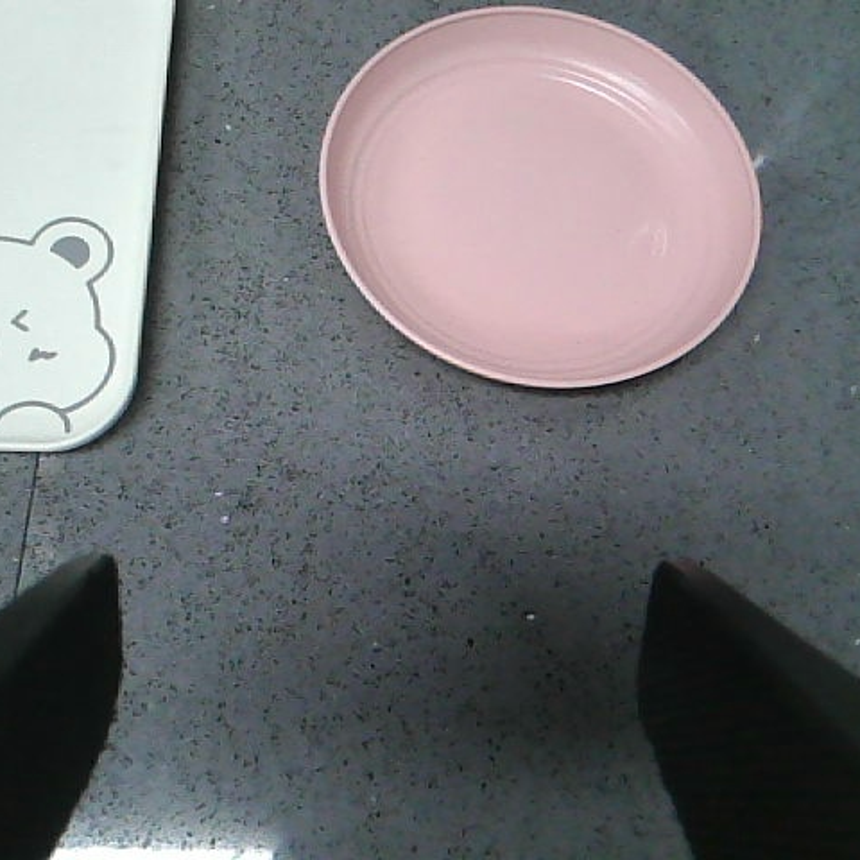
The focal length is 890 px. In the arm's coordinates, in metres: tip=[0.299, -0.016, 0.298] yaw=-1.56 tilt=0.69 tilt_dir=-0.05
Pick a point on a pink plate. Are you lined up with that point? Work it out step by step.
Pink plate: at (540, 192)
Where the gripper would land if it went straight down: (343, 673)
Offset right in the picture ≈ 0.087 m
Offset up in the picture ≈ 0.222 m
Picture right, in the arm's axes = (cos(yaw), sin(yaw)) = (cos(-1.56), sin(-1.56)) = (0.011, -1.000)
Picture up, in the arm's axes = (-sin(yaw), cos(yaw)) = (1.000, 0.011)
Move = offset right × picture right + offset up × picture up = 0.087 × (0.011, -1.000) + 0.222 × (1.000, 0.011) = (0.223, -0.085) m
New position = tip + move = (0.299, -0.016) + (0.223, -0.085) = (0.522, -0.101) m
Distance to move = √(0.223² + (-0.085)²) = 0.239 m
Lined up (within 0.02 m)? 0.239 ≥ 0.02, so no
